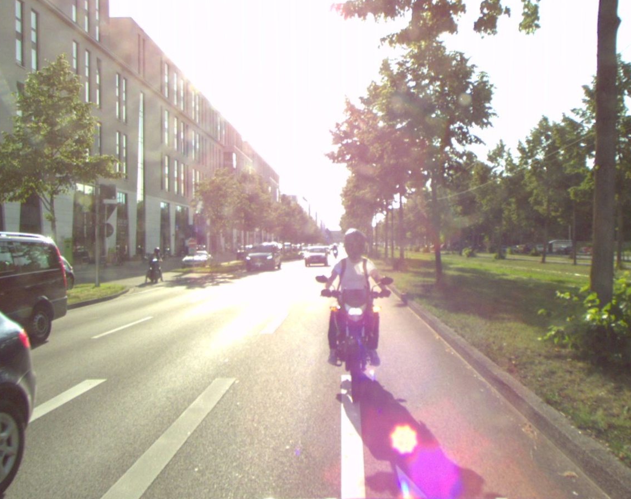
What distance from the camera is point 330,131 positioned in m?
25.7

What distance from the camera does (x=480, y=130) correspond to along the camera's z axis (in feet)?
49.8

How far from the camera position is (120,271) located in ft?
116

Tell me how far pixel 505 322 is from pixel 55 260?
836cm

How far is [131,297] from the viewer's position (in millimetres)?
17950

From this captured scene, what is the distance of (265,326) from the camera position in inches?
418

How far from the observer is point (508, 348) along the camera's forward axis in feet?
22.4

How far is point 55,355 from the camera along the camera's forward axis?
8.53 metres

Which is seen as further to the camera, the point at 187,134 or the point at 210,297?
the point at 187,134

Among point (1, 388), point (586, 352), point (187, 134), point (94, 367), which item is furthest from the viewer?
point (187, 134)

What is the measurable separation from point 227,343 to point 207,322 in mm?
2638

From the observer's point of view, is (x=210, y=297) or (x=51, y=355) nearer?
(x=51, y=355)

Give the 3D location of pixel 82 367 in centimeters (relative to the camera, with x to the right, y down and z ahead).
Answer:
(-337, 171, 746)

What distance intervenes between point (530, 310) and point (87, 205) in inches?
1685

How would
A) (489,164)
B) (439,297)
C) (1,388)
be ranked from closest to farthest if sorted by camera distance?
(1,388)
(439,297)
(489,164)

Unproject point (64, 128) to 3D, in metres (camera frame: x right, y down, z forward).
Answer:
(-8.16, -3.95, 16.77)

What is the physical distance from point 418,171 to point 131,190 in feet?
138

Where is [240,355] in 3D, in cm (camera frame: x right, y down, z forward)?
(-115, 164, 790)

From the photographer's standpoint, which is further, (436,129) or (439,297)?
(436,129)

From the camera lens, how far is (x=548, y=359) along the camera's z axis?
5982mm

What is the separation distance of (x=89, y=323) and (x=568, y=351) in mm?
10421

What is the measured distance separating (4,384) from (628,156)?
2672 centimetres

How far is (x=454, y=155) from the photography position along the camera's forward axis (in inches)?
531
